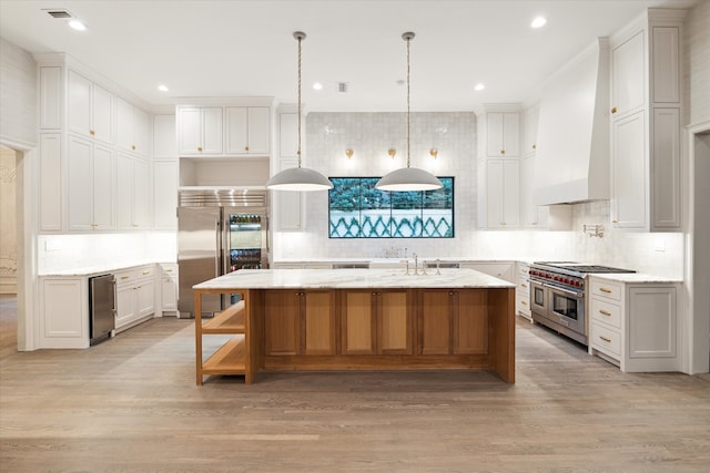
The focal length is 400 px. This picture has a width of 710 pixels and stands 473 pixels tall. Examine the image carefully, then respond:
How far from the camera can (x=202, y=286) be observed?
140 inches

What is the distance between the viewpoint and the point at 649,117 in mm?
3818

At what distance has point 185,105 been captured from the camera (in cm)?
609

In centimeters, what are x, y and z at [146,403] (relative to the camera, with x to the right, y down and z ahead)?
(-165, 133, 318)

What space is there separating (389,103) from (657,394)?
4.93 m

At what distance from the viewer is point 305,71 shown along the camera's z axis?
5070 millimetres

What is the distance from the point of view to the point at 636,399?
127 inches

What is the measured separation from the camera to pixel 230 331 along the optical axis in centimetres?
354

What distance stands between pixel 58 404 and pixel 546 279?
5.31 meters

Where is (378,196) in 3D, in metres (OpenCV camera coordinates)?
(0.41, -0.69, 6.89)

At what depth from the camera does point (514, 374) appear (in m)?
3.56

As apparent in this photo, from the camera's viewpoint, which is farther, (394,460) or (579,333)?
(579,333)

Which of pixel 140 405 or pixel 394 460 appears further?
pixel 140 405

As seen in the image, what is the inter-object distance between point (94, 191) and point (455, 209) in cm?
538

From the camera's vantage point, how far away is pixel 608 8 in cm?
371

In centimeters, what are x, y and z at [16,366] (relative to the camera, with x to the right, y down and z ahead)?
(-345, 132, 407)

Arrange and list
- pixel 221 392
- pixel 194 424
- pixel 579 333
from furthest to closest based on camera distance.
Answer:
pixel 579 333
pixel 221 392
pixel 194 424

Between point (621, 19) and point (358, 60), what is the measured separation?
2697 millimetres

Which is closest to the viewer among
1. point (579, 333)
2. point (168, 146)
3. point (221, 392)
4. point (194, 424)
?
point (194, 424)

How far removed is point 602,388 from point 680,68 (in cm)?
309

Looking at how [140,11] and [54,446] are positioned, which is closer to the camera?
[54,446]

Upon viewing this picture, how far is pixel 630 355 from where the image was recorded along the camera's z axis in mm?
3807

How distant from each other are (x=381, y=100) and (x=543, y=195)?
274 centimetres
